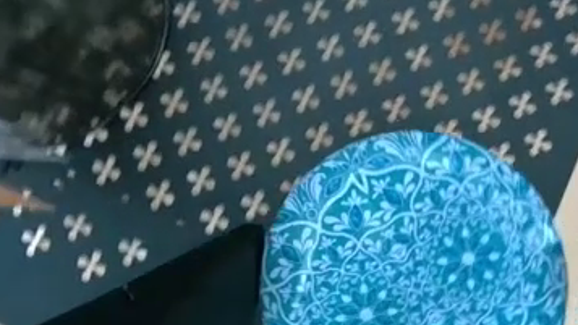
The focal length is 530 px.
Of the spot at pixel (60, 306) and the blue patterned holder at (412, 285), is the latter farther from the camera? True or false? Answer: false
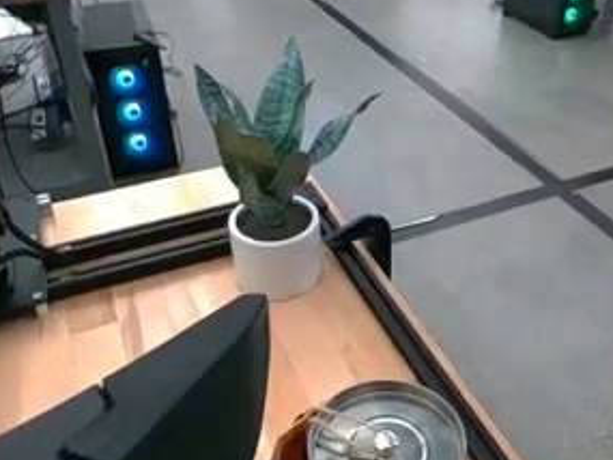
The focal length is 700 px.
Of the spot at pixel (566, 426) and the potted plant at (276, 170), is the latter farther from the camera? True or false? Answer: false
